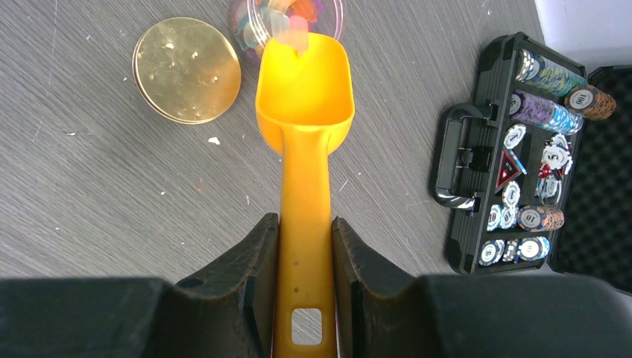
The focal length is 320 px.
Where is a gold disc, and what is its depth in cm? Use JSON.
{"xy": [187, 70], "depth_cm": 25.8}
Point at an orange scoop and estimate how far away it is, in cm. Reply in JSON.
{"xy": [303, 102], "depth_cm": 21.1}
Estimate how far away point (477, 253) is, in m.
0.44
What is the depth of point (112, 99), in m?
0.25
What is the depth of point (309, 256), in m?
0.12
